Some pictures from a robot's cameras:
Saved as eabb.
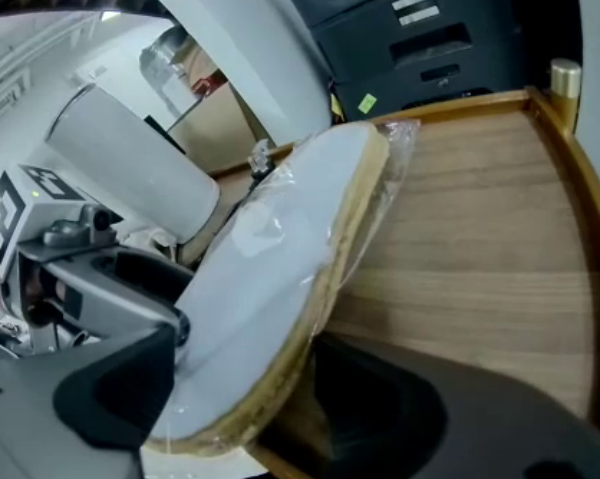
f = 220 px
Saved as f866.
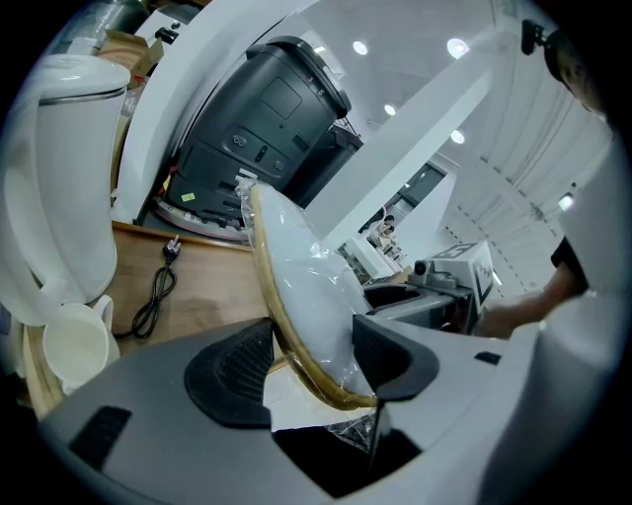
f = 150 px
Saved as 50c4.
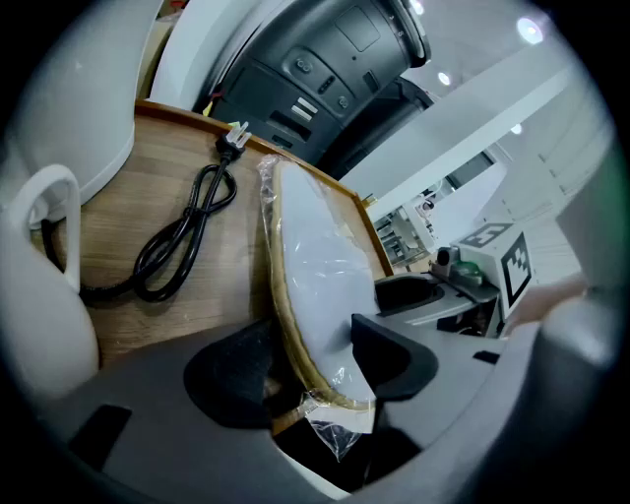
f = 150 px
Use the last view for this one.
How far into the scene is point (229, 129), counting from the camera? around 138 mm
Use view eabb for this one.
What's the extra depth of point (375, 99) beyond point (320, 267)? around 466 mm
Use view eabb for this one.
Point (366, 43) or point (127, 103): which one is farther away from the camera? point (127, 103)
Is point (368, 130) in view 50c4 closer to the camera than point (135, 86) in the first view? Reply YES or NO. YES
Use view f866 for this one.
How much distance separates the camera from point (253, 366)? around 64 mm
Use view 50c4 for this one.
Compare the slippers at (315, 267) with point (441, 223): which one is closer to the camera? the slippers at (315, 267)
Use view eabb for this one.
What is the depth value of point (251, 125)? around 614 mm
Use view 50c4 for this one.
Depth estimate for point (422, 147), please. around 463 mm
